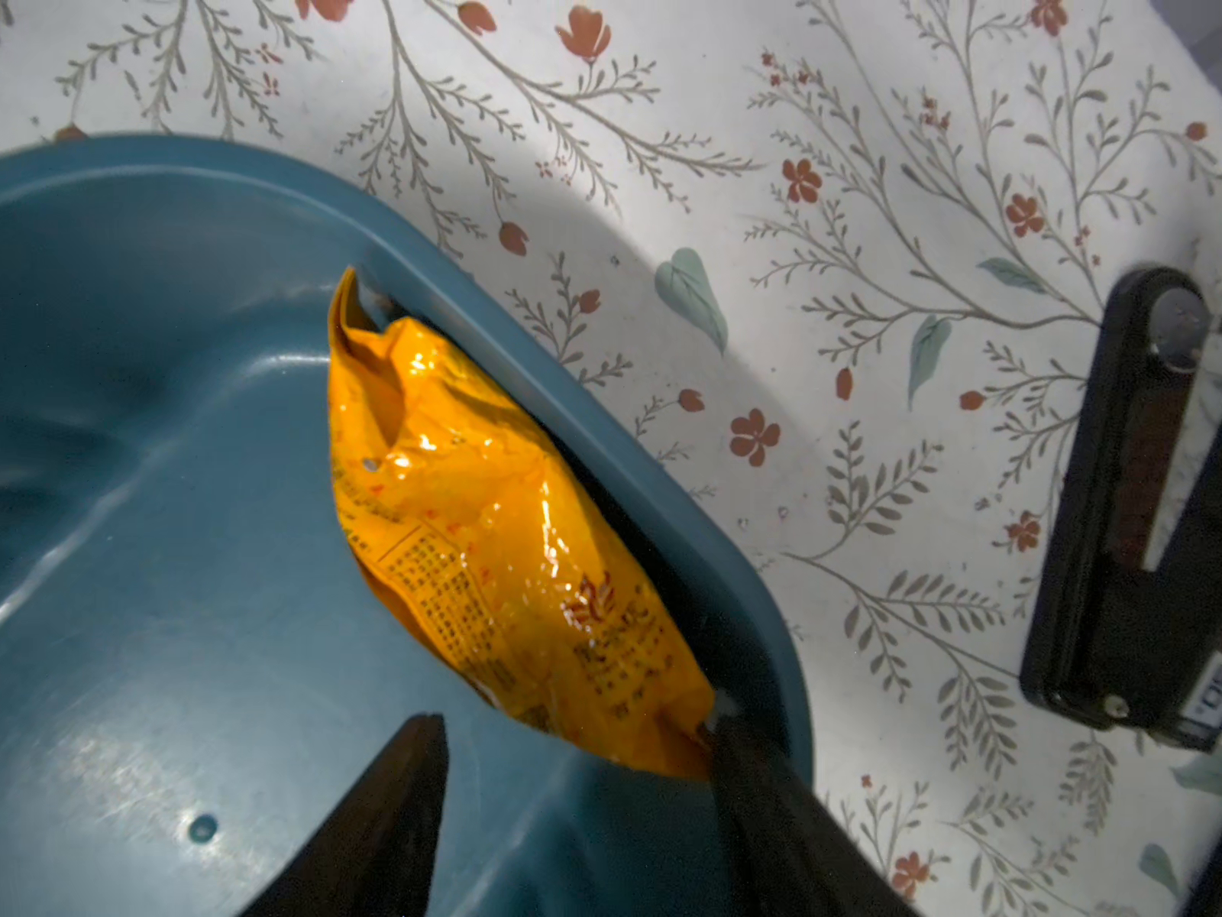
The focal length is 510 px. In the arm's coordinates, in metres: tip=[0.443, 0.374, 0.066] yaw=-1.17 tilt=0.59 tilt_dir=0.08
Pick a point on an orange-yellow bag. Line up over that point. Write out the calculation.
Orange-yellow bag: pixel (498, 565)
Where the gripper would land: (589, 742)
Gap right in the image ~ -0.018 m
Gap up in the image ~ 0.030 m
Image right, in the arm's axes = (cos(yaw), sin(yaw)) = (cos(-1.17), sin(-1.17)) = (0.390, -0.921)
Image up, in the arm's axes = (-sin(yaw), cos(yaw)) = (0.921, 0.390)
Move = gap right * image right + gap up * image up = -0.018 * (0.390, -0.921) + 0.030 * (0.921, 0.390) = (0.021, 0.028) m
Target = tip + move = (0.443, 0.374) + (0.021, 0.028) = (0.464, 0.402) m
Distance to move = sqrt(0.021**2 + 0.028**2) = 0.035 m
Lined up before moving (within 0.02 m)? 0.035 >= 0.02, so no
